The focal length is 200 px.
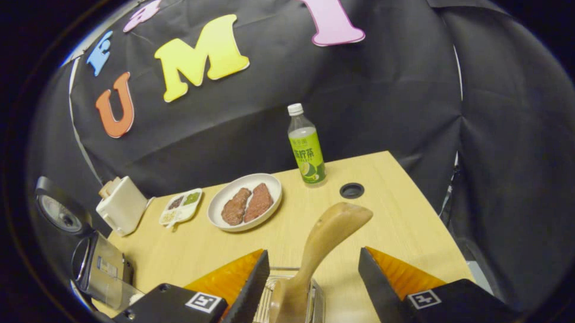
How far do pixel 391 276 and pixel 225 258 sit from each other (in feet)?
1.077

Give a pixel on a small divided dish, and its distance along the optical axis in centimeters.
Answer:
(180, 207), 52.7 centimeters

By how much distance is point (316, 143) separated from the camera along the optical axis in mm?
397

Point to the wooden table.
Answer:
[399,222]

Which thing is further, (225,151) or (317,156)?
(225,151)

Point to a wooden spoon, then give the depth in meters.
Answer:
(328, 234), 0.113 meters

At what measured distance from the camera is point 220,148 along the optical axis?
668mm

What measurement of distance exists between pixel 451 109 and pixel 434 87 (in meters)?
0.127

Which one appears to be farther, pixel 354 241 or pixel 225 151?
pixel 225 151

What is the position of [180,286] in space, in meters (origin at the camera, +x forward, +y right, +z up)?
(0.262, -0.231, -0.277)

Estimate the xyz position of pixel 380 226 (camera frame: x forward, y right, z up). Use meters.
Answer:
(0.276, 0.154, -0.122)

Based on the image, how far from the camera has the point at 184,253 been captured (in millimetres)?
353

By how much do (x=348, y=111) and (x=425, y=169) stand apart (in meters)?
0.437

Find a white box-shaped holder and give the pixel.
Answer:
[122, 204]

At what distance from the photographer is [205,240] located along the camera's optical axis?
0.379m

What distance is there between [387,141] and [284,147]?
369 millimetres

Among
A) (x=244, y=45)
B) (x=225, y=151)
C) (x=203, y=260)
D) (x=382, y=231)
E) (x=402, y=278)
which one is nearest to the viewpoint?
(x=402, y=278)

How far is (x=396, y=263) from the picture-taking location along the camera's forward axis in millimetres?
93

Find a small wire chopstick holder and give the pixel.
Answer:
(313, 320)

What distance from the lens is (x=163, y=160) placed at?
68.9 centimetres

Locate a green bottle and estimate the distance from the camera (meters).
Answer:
(307, 147), 0.392 meters

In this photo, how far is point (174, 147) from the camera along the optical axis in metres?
0.665

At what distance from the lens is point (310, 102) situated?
0.581 meters
